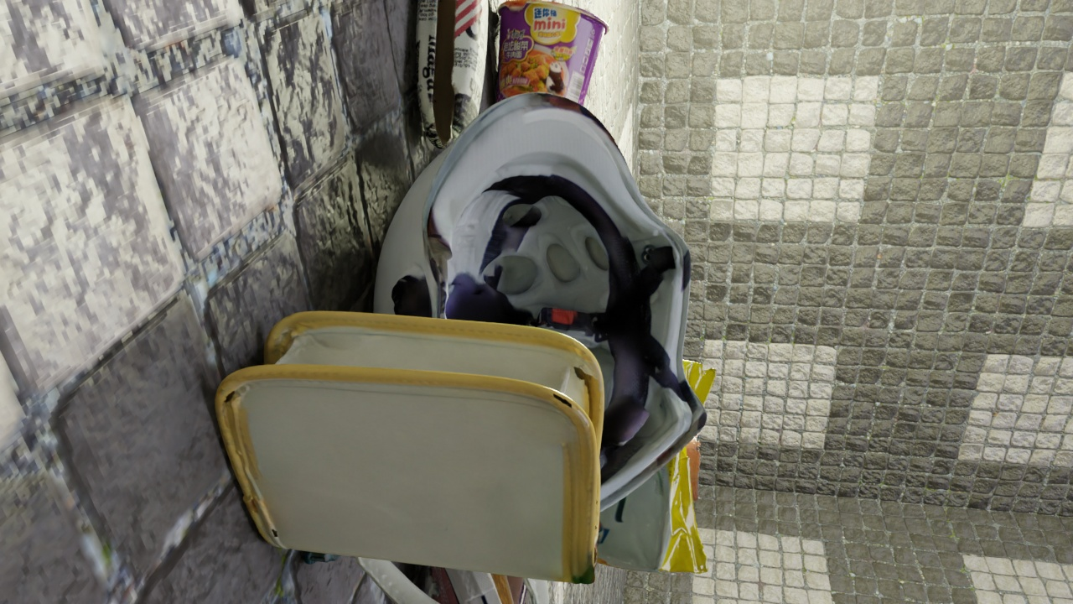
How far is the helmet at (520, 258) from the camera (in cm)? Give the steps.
Endpoints: (417, 178), (702, 429)
Actual size ≈ 25.2 cm
Size in the image = √((702 - 417)² + (429 - 178)²) = 380 px
Focal length ≈ 770 px
Depth = focal length × actual size / size in the image = 770 × 25.2 / 380 = 51.1 cm
